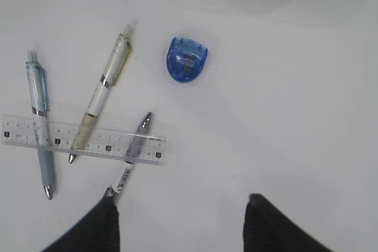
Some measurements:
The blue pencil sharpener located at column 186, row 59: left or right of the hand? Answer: Right
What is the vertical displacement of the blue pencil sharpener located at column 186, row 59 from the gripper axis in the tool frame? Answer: 21 mm up
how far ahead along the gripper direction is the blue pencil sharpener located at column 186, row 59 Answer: 195 mm
